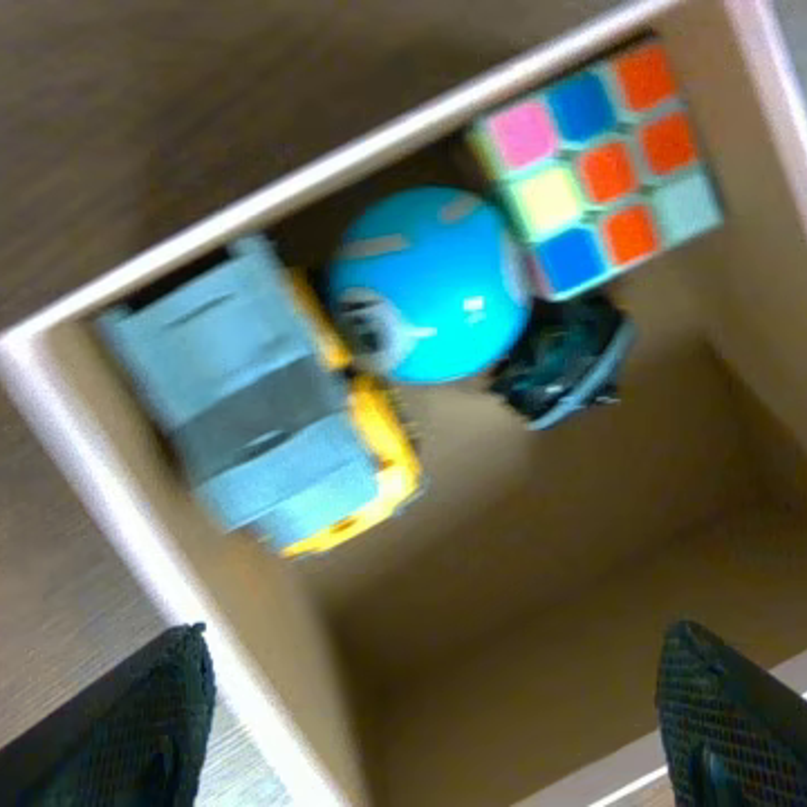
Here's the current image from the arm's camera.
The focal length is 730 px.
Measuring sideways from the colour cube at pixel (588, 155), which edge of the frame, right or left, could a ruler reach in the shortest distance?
right
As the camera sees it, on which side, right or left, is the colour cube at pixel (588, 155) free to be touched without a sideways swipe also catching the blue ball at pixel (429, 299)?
right
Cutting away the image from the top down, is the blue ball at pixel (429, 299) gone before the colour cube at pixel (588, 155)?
no
